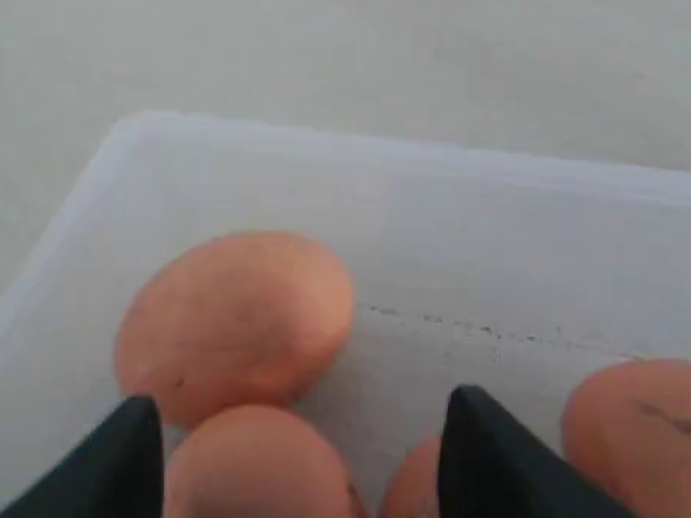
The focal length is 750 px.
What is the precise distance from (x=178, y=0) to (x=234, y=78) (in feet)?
0.191

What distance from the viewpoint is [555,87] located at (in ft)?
0.819

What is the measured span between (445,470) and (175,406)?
2.37 inches

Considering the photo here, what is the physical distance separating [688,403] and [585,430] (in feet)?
0.055

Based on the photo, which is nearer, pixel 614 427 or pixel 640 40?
pixel 614 427

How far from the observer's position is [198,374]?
5.80 inches

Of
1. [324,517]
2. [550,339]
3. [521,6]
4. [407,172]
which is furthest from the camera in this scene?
[521,6]

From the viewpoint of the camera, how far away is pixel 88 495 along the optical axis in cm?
8.6

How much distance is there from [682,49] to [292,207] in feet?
0.466

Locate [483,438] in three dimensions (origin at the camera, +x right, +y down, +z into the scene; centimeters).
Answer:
(1.8, 2.3, 10.0)

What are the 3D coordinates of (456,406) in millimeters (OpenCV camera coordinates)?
(16, 22, 112)

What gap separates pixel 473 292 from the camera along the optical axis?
20.2 cm

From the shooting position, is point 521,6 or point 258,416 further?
point 521,6

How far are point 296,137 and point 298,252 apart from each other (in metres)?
0.097

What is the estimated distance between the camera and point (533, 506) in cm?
8.4

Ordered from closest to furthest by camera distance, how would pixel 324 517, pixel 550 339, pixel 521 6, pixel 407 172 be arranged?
pixel 324 517
pixel 550 339
pixel 407 172
pixel 521 6

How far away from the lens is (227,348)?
5.79 inches

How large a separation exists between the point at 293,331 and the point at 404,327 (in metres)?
0.053

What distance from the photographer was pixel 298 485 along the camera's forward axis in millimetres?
124

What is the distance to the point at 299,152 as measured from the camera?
0.240 metres

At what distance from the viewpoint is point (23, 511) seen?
8.3 cm

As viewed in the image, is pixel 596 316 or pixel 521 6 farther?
pixel 521 6

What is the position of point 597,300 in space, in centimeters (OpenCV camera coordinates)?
(6.5, 1.1, 19.8)
